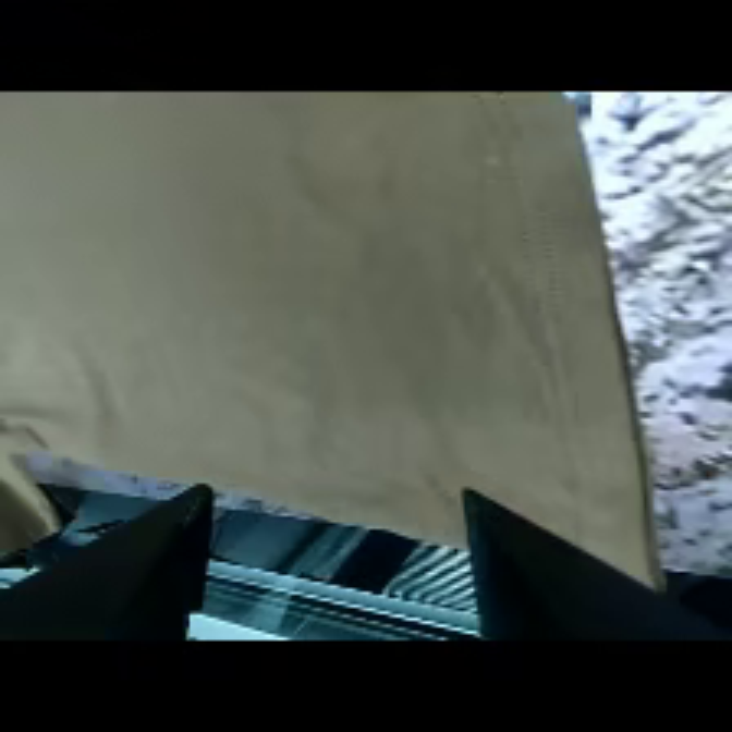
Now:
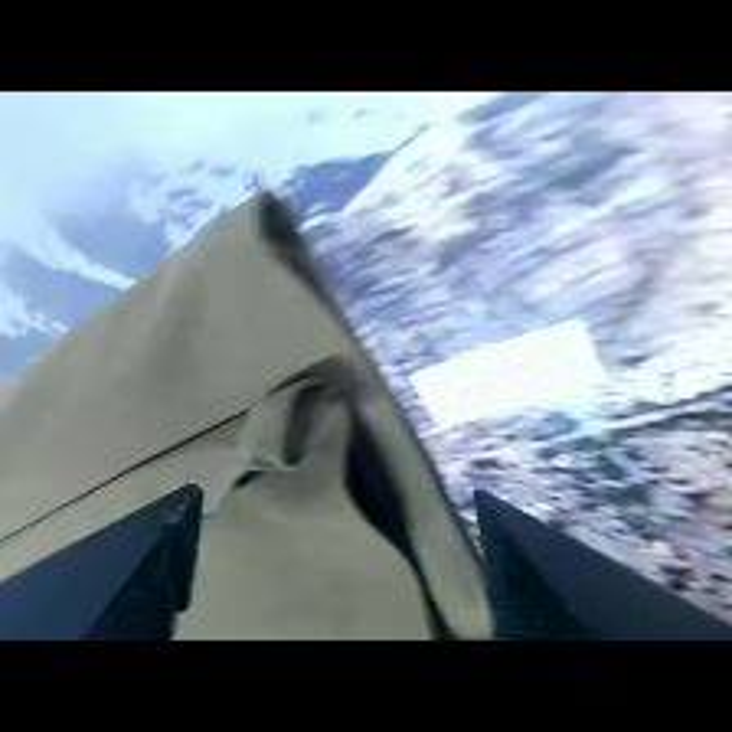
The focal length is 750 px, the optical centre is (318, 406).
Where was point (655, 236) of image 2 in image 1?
out of view
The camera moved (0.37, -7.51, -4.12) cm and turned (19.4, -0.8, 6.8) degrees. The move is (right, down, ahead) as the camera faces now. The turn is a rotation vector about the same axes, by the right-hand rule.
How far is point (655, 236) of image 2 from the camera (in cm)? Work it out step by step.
In image 1: out of view, so can't triangulate
Depth by eye ~ 21.2 cm
